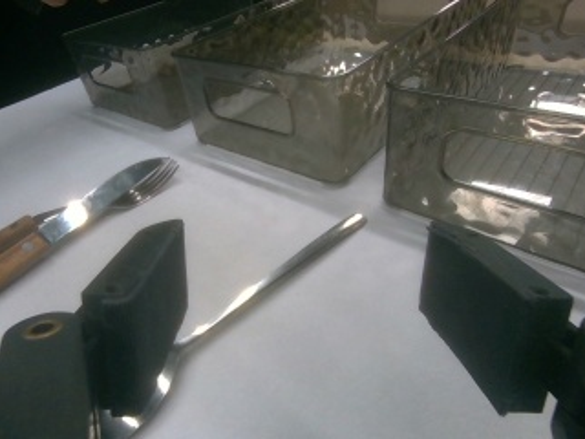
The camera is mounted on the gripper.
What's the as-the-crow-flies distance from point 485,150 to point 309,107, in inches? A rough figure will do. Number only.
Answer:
4
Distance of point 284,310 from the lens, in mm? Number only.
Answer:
200
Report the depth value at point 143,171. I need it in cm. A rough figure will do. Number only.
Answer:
29
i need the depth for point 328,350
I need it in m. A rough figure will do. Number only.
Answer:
0.18
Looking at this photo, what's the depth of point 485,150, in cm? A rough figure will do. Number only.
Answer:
22
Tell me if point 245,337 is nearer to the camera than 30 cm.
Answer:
Yes.
